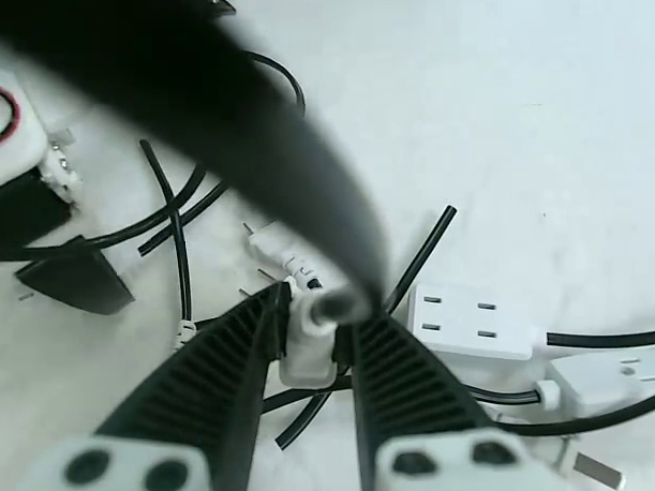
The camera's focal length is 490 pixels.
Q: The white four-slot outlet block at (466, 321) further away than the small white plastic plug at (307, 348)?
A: yes
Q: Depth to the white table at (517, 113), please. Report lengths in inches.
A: Depth: 11.2 inches.
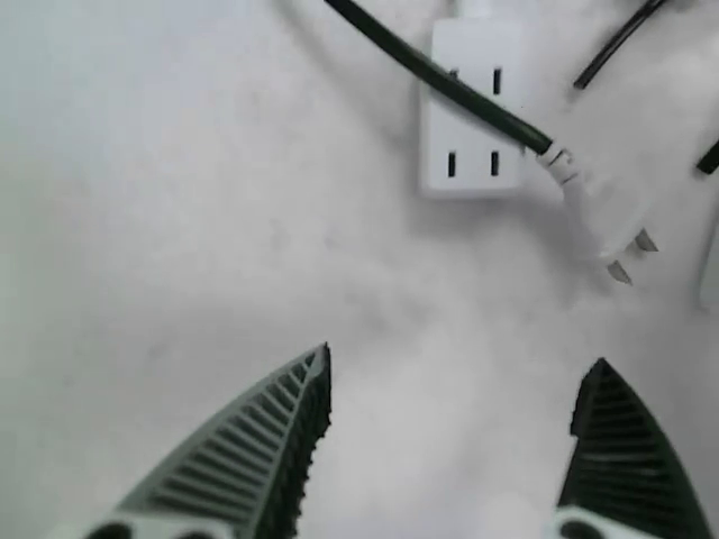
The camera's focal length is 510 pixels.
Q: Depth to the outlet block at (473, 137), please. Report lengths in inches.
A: Depth: 5.6 inches.
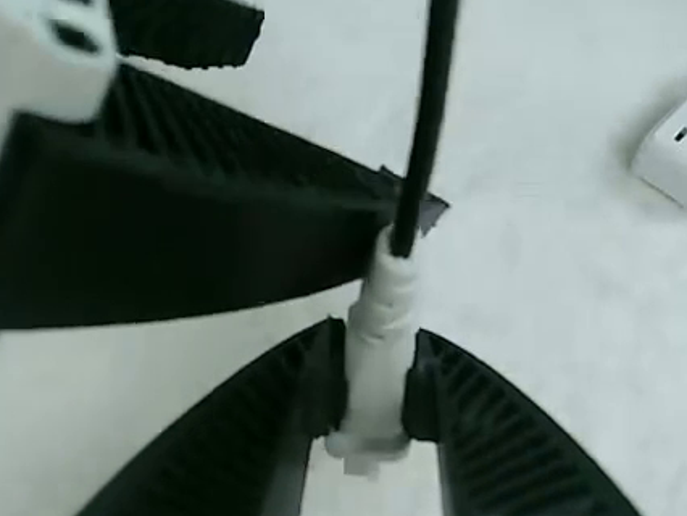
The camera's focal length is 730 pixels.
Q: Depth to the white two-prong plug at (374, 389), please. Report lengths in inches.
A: Depth: 4.9 inches.
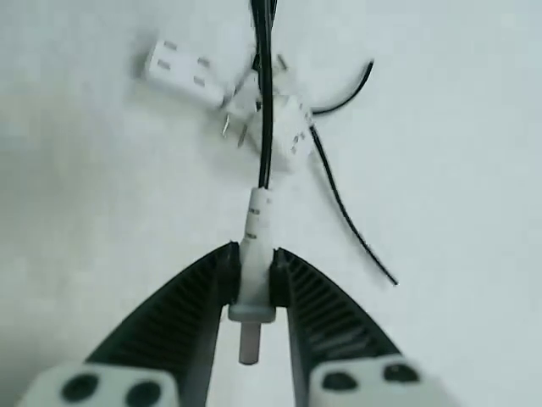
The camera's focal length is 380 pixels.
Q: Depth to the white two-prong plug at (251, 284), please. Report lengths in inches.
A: Depth: 4.9 inches.
